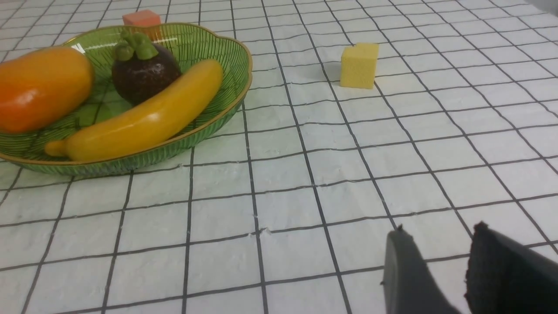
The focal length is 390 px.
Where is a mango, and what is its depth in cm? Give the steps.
Location: (42, 87)
Endpoints: (35, 51), (51, 122)
Apparent size = √((51 − 35)² + (122 − 51)²) = 73 px
Actual size ≈ 7.0 cm
Depth = focal length × actual size ÷ apparent size = 390 × 7.0 ÷ 73 = 37.4 cm
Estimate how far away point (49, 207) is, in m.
0.301
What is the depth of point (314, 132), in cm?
35.8
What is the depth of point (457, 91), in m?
0.402
